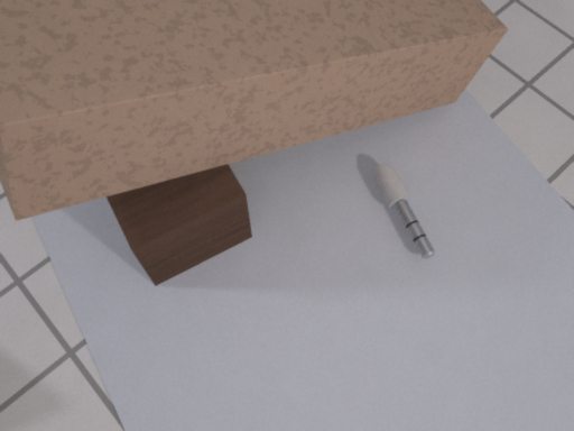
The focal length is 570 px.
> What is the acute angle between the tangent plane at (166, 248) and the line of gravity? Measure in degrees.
0 deg
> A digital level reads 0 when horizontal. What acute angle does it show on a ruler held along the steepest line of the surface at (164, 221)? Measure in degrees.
0 deg
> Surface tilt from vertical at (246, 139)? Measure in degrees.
0 deg
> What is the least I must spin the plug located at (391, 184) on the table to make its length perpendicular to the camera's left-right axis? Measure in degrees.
22 deg
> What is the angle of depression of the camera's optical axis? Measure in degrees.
65 deg
